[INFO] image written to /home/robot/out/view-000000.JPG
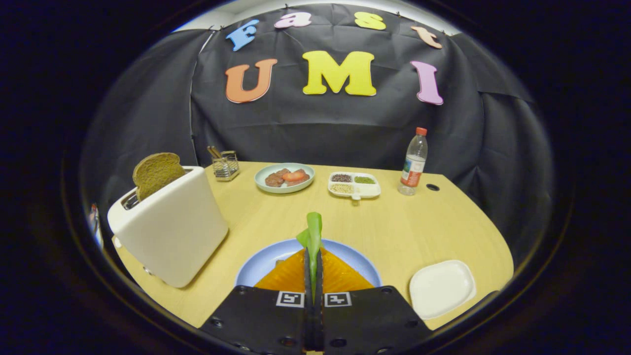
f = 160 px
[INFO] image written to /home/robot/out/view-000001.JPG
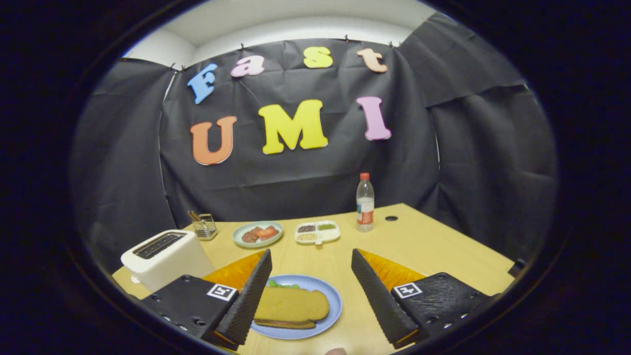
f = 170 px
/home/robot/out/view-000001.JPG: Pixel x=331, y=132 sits 86.8 centimeters from the camera.
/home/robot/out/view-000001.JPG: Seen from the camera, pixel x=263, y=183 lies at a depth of 86.0 centimeters.
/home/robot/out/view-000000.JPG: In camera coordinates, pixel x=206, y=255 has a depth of 19.7 centimeters.
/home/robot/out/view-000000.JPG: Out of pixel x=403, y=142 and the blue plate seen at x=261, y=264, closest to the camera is the blue plate seen at x=261, y=264.
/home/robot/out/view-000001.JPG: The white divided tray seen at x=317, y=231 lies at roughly 58.2 centimeters from the camera.
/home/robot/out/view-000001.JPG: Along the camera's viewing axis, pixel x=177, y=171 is 75.0 centimeters out.
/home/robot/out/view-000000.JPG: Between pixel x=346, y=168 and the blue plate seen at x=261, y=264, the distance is 54.2 centimeters.
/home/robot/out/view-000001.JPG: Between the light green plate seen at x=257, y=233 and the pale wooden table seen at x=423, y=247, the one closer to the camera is the pale wooden table.
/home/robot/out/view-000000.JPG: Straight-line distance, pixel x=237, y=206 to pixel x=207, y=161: 68.7 centimeters.
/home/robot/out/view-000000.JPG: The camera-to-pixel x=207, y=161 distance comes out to 82.0 centimeters.
